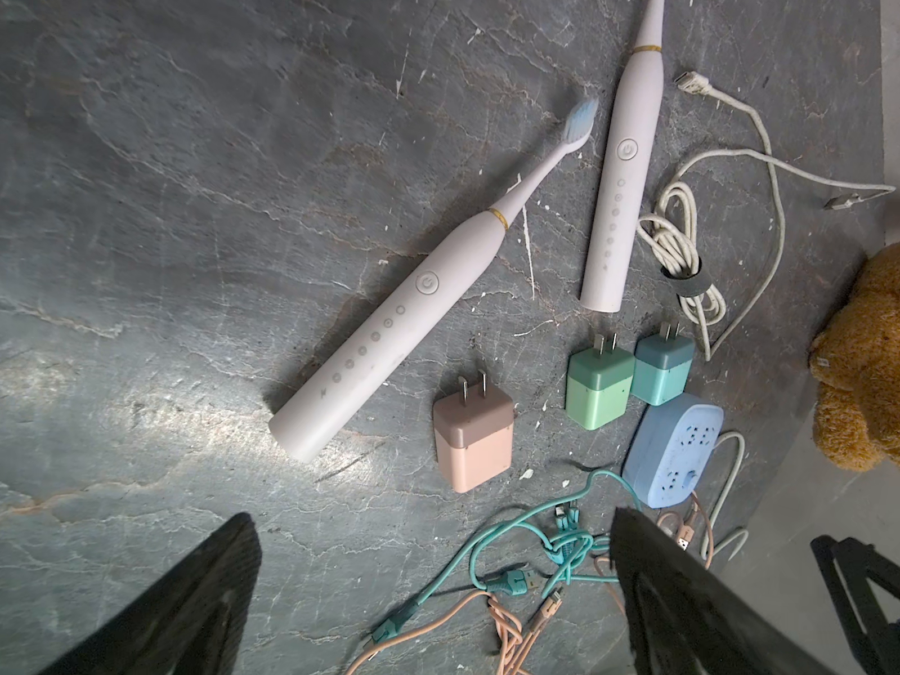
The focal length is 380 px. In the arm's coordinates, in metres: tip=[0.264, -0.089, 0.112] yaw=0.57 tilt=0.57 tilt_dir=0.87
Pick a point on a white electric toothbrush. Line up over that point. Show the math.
White electric toothbrush: at (361, 364)
Where the gripper would land: (340, 400)
Error right in the image ~ 0.010 m
Error up in the image ~ 0.012 m
Image right, in the arm's axes = (cos(yaw), sin(yaw)) = (cos(0.57), sin(0.57)) = (0.842, 0.540)
Image up, in the arm's axes = (-sin(yaw), cos(yaw)) = (-0.540, 0.842)
Move = error right * image right + error up * image up = 0.010 * (0.842, 0.540) + 0.012 * (-0.540, 0.842) = (0.002, 0.016) m
Goal = tip + move = (0.264, -0.089) + (0.002, 0.016) = (0.266, -0.073) m
Distance to move = sqrt(0.002**2 + 0.016**2) = 0.016 m
Lined up already (within 0.02 m)? 0.016 < 0.02, so yes
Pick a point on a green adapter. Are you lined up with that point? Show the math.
Green adapter: at (601, 369)
Where the gripper would land: (340, 400)
Error right in the image ~ 0.171 m
Error up in the image ~ -0.026 m (measured parallel to the ground, though from here the point appears above the landing spot)
Image right, in the arm's axes = (cos(yaw), sin(yaw)) = (cos(0.57), sin(0.57)) = (0.842, 0.540)
Image up, in the arm's axes = (-sin(yaw), cos(yaw)) = (-0.540, 0.842)
Move = error right * image right + error up * image up = 0.171 * (0.842, 0.540) + (-0.026) * (-0.540, 0.842) = (0.158, 0.070) m
Goal = tip + move = (0.264, -0.089) + (0.158, 0.070) = (0.422, -0.019) m
Distance to move = sqrt(0.158**2 + 0.070**2) = 0.173 m
Lined up (within 0.02 m)? 0.173 >= 0.02, so no
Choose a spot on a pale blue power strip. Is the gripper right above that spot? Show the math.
Pale blue power strip: at (676, 434)
Where the gripper would land: (340, 400)
Error right in the image ~ 0.277 m
Error up in the image ~ -0.107 m
Image right, in the arm's axes = (cos(yaw), sin(yaw)) = (cos(0.57), sin(0.57)) = (0.842, 0.540)
Image up, in the arm's axes = (-sin(yaw), cos(yaw)) = (-0.540, 0.842)
Move = error right * image right + error up * image up = 0.277 * (0.842, 0.540) + (-0.107) * (-0.540, 0.842) = (0.291, 0.059) m
Goal = tip + move = (0.264, -0.089) + (0.291, 0.059) = (0.555, -0.030) m
Distance to move = sqrt(0.291**2 + 0.059**2) = 0.297 m
Lined up (within 0.02 m)? 0.297 >= 0.02, so no
